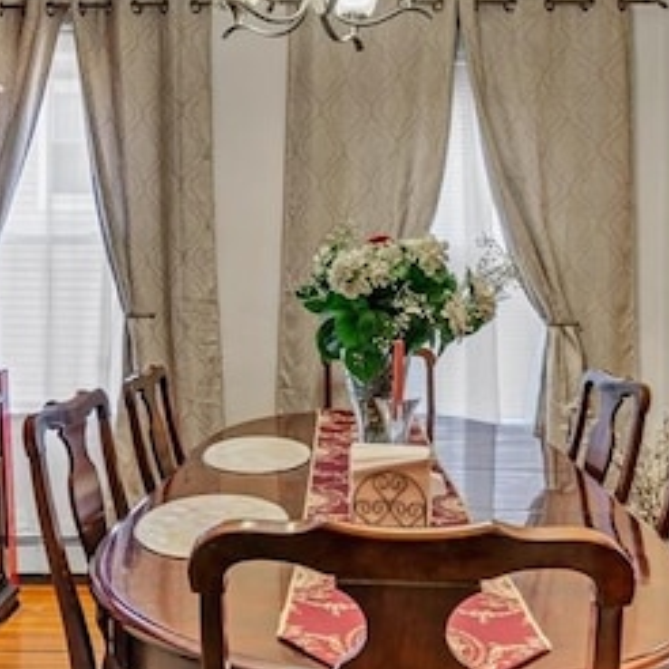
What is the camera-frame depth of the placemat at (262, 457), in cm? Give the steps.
Opposite edges: (201, 454), (311, 454)
Real span across the line of sight ≈ 29.8 cm
Span in the image = 311 - 201 = 110 px
Focal length ≈ 870 px
Depth = focal length · real span / span in the image = 870 · 29.8 / 110 = 235.7 cm
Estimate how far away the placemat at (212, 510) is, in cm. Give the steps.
Opposite edges: (140, 545), (266, 499)
Real span across the line of sight ≈ 27.3 cm
Span in the image = √((266 - 140)² + (545 - 499)²) = 134 px
Depth = focal length · real span / span in the image = 870 · 27.3 / 134 = 177.2 cm
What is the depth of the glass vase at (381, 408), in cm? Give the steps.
Opposite edges: (348, 401), (420, 401)
Real span across the line of sight ≈ 18.3 cm
Span in the image = 420 - 348 = 72 px
Depth = focal length · real span / span in the image = 870 · 18.3 / 72 = 221.1 cm
